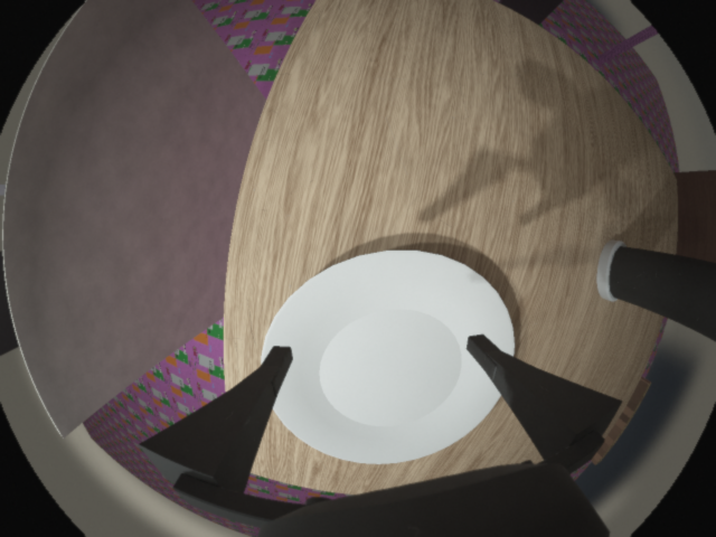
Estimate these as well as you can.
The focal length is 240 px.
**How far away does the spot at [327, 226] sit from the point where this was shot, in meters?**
0.204 meters

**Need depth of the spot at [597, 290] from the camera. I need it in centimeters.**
21.6 centimeters

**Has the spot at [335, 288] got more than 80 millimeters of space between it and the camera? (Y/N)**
Y

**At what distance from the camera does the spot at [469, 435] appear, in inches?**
9.7 inches

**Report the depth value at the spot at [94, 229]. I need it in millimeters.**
218 millimeters

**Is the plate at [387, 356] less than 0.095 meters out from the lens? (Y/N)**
N

